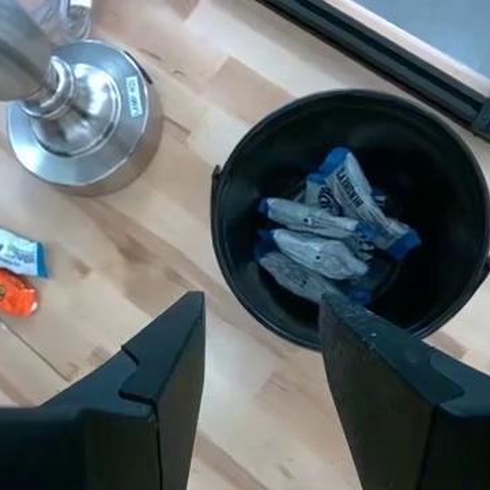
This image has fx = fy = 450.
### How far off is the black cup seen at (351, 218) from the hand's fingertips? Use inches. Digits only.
8.6

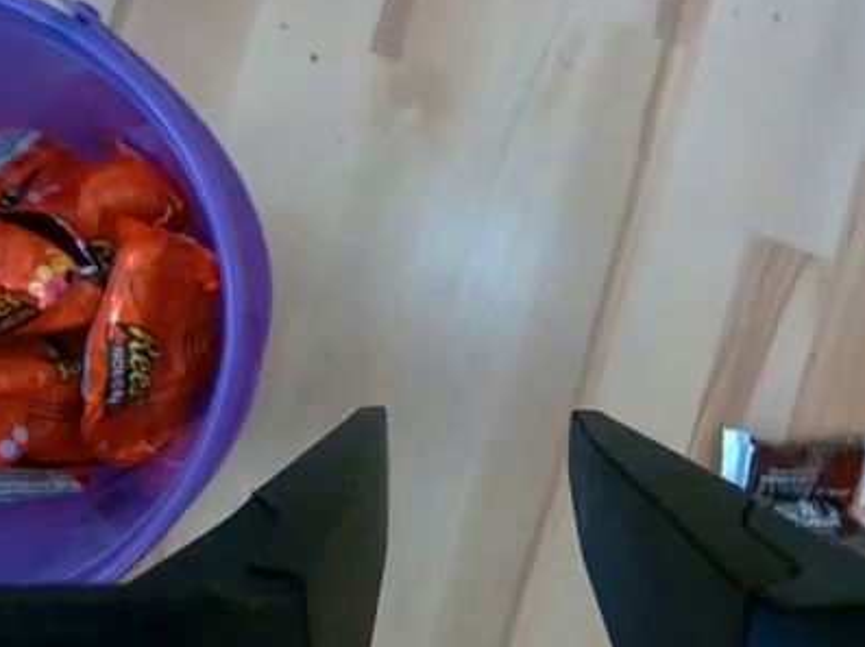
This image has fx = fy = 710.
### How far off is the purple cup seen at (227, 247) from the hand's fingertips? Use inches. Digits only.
3.0

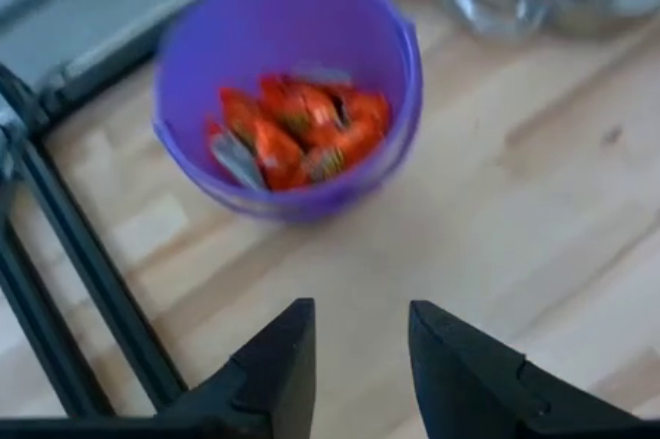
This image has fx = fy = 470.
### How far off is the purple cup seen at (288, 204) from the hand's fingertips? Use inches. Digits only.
5.9

